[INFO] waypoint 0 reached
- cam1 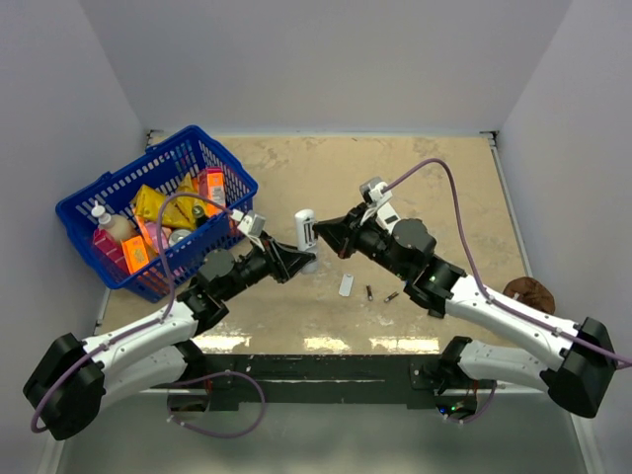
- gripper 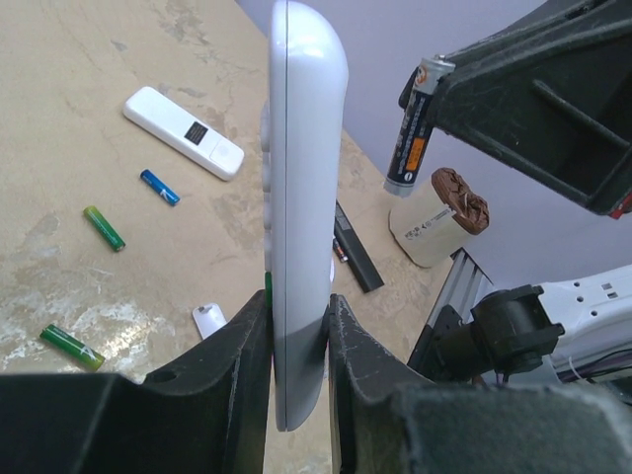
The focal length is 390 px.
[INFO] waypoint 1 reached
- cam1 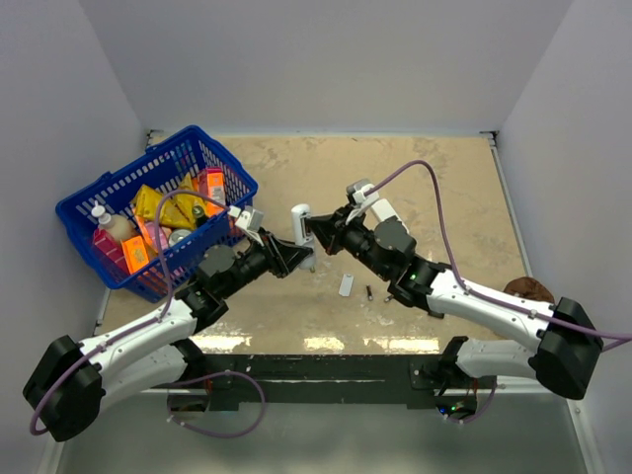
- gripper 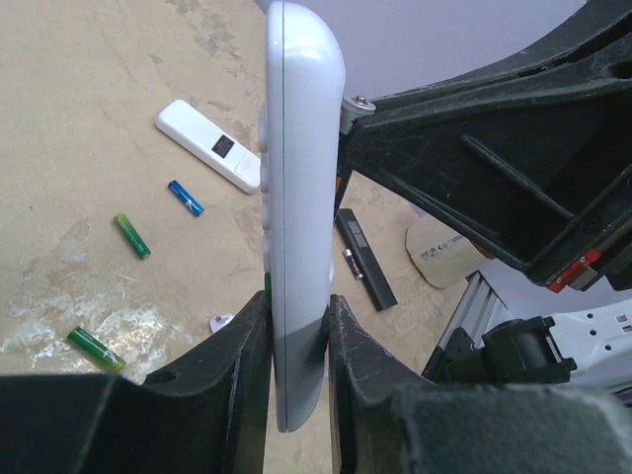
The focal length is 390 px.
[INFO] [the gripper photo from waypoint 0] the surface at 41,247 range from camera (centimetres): 28.4
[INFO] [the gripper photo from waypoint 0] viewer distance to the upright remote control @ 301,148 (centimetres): 9.0
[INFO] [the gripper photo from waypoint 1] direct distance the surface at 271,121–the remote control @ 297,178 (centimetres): 1.4
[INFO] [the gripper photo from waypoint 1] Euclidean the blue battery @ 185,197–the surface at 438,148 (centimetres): 32.4
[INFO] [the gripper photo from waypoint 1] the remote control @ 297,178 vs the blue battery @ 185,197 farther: blue battery
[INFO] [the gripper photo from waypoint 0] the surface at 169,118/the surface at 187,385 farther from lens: surface at 169,118
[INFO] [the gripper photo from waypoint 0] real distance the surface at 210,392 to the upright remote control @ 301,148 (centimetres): 5.5
